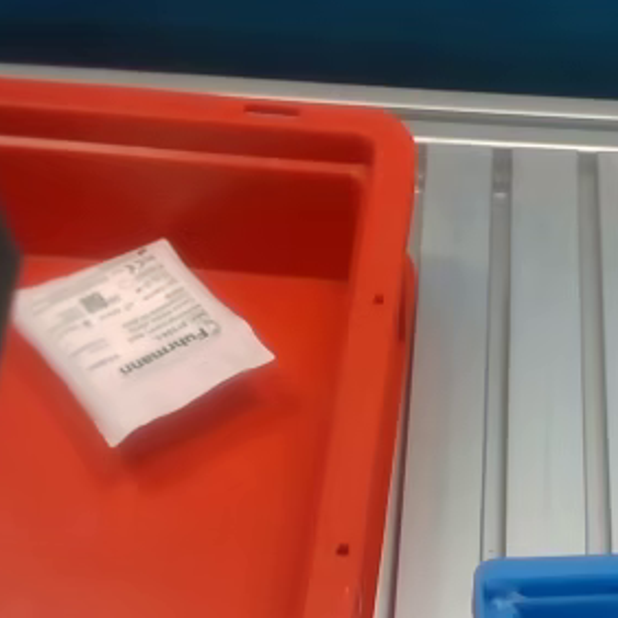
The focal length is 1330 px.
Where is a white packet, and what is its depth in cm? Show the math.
Position in the image: (130, 329)
Endpoints: (57, 372), (210, 290)
Size in the image = sqrt((210 - 57)**2 + (372 - 290)**2) = 174 px
Physical size ~ 6.6 cm
Depth = focal length * physical size / size in the image = 1330 * 6.6 / 174 = 50.4 cm
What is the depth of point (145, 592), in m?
0.477
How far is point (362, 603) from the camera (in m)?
0.421
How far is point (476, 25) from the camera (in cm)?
66.9
